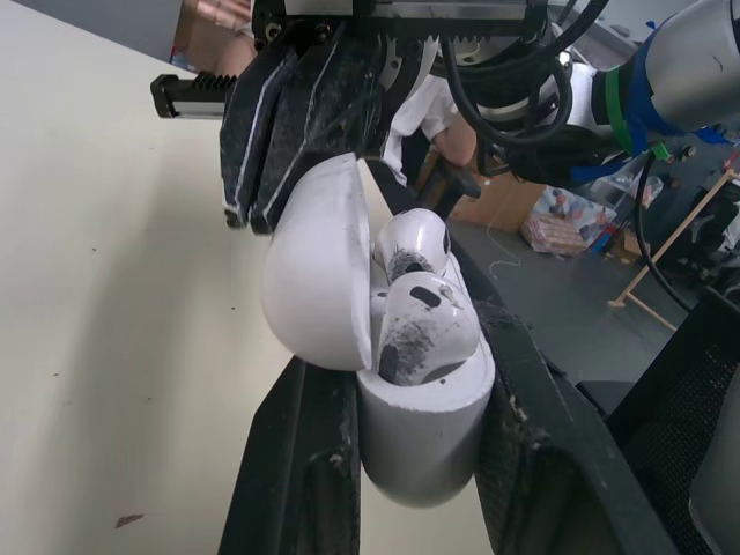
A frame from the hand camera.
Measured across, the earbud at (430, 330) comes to 0.014 meters.
